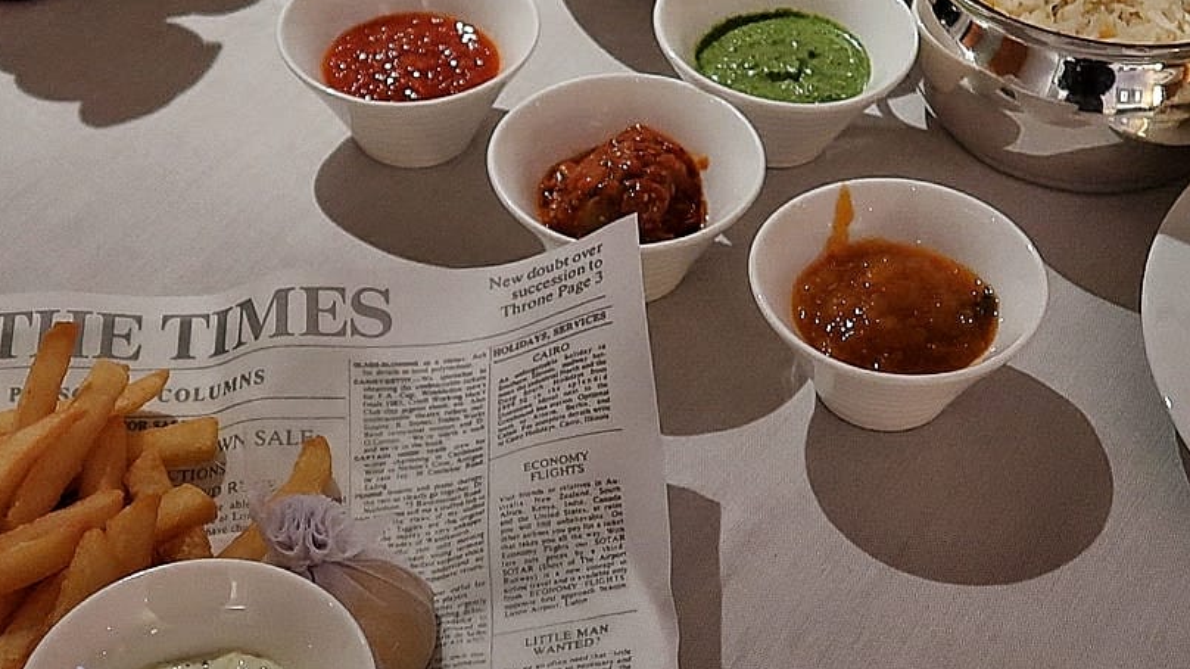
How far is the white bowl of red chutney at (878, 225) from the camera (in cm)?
60.3
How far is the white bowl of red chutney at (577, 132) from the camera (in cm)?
63.6
